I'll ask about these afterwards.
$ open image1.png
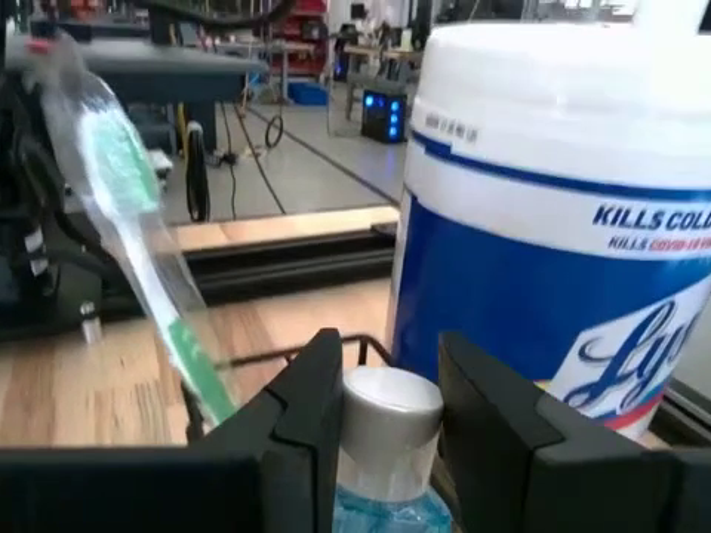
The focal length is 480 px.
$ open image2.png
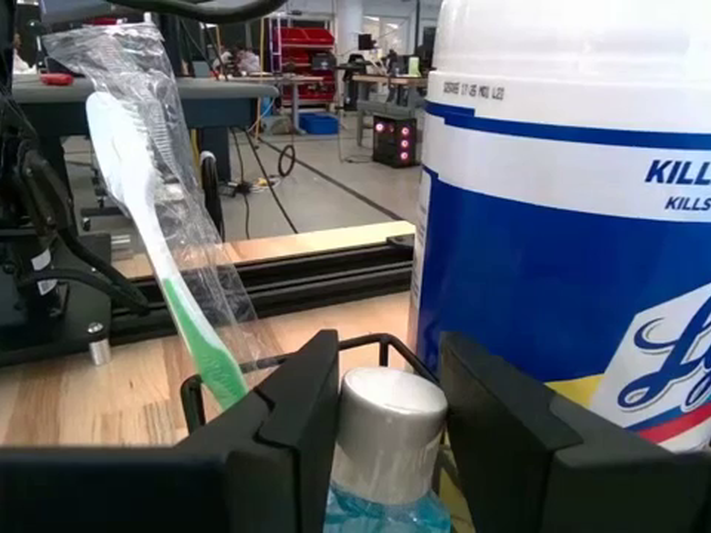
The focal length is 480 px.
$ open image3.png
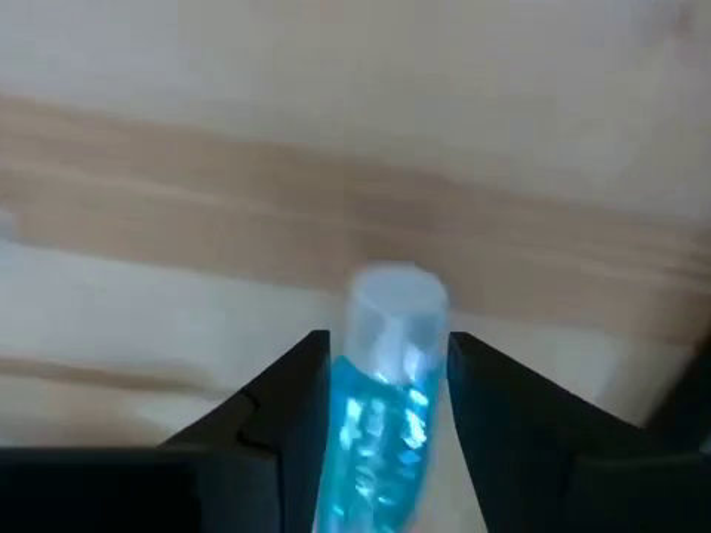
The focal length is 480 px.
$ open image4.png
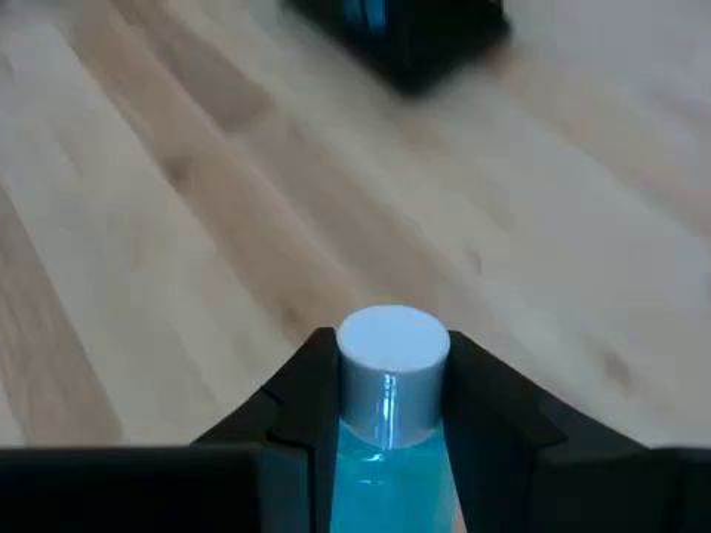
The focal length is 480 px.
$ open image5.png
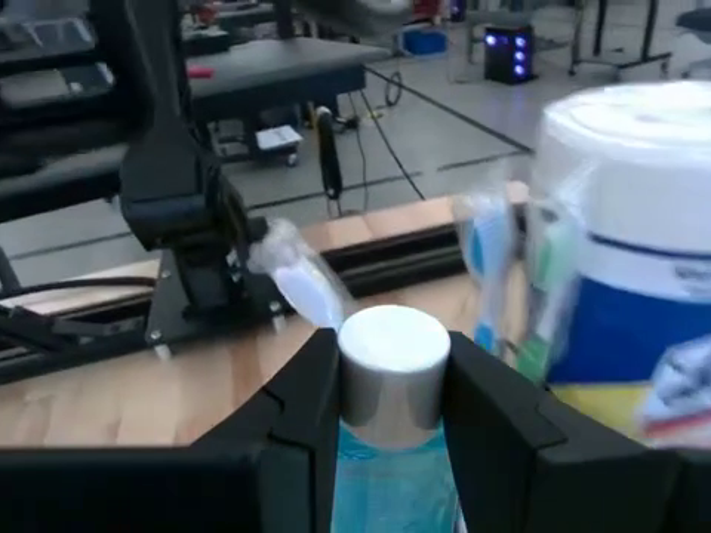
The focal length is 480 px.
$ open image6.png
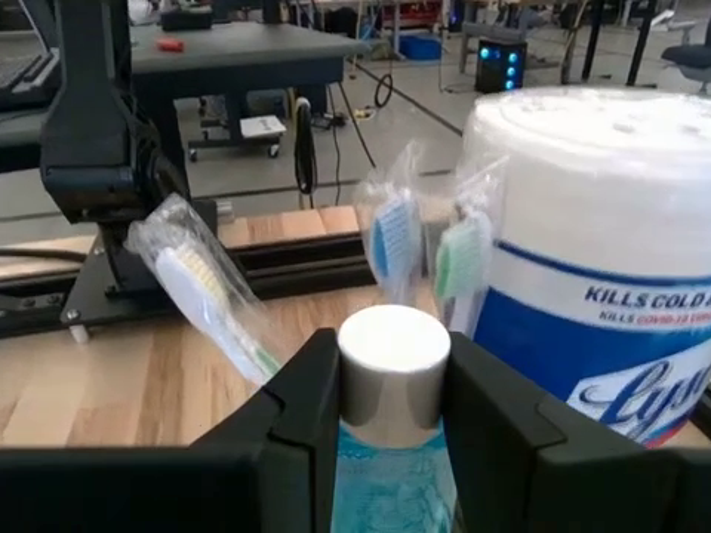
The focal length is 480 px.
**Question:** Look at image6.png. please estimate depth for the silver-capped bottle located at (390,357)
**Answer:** 9.0 centimetres.

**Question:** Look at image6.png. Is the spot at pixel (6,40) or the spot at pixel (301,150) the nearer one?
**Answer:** The spot at pixel (301,150).

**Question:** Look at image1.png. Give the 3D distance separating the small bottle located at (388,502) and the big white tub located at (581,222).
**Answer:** 8.6 centimetres.

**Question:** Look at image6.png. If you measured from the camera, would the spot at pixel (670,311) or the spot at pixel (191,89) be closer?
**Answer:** The spot at pixel (670,311).

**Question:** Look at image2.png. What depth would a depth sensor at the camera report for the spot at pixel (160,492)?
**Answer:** 3.5 centimetres.

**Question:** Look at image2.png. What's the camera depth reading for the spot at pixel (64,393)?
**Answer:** 29.3 centimetres.

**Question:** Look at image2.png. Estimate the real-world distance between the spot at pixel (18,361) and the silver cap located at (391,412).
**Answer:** 31.4 centimetres.

